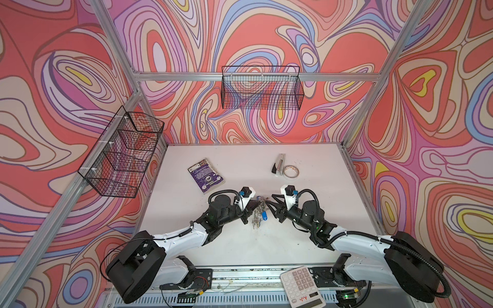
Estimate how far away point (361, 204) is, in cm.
97.5
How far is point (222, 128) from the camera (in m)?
1.19
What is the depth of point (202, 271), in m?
0.76
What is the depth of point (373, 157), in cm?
100.6
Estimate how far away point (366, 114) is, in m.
1.07
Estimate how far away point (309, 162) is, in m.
1.15
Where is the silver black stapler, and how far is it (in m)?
(278, 168), 1.091 m
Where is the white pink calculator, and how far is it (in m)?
(300, 289), 0.710 m
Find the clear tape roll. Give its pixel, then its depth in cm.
(290, 171), 109.7 cm
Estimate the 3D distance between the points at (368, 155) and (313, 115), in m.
0.38
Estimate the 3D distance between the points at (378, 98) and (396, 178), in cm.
43.1
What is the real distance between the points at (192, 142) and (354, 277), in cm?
110.2
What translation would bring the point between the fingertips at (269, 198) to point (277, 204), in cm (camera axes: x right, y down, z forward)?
2.6, 1.2, -7.2
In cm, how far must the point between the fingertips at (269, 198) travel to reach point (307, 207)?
19.3
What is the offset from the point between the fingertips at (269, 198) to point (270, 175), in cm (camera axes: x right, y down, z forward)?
4.0, -7.7, 29.2
